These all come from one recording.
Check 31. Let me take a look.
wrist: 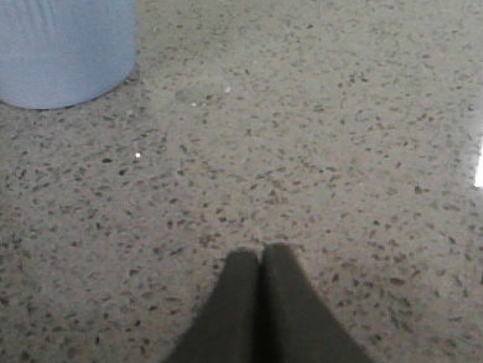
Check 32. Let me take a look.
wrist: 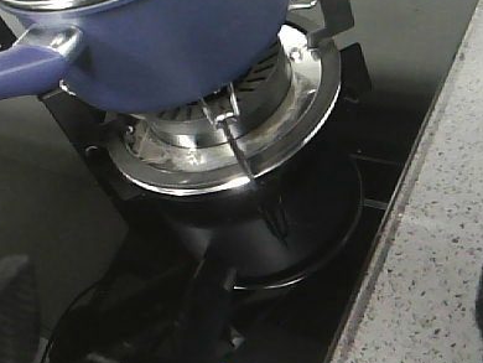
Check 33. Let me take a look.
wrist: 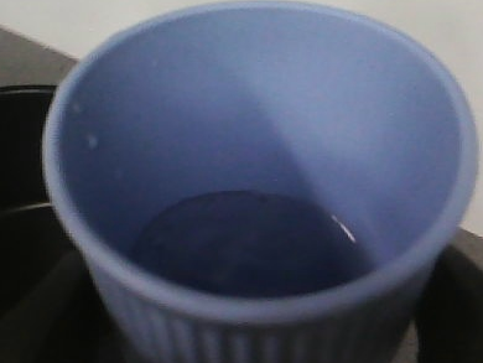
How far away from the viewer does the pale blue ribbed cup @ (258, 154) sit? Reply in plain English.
Its depth is about 16.8 centimetres.

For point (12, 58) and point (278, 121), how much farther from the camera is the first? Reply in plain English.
Roughly 45.7 centimetres farther from the camera.

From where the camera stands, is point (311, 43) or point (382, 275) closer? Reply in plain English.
Point (382, 275) is nearer.

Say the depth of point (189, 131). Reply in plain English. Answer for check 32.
It's about 39.2 centimetres away.

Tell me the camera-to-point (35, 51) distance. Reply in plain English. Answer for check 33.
Maybe 62.6 centimetres.

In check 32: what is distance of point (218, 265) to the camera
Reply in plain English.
Roughly 35.5 centimetres.

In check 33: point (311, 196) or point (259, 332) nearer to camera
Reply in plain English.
The closer one is point (259, 332).

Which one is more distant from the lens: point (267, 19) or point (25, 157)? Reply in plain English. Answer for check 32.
Looks like point (25, 157).

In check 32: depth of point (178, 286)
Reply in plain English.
35.6 centimetres, roughly.

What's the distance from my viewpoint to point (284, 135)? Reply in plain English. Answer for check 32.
Maybe 38.9 centimetres.

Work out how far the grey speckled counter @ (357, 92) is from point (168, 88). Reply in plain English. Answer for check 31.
That's roughly 7.2 centimetres.

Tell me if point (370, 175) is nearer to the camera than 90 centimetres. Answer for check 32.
yep

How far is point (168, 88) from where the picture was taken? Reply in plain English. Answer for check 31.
Estimated at 23.3 centimetres.

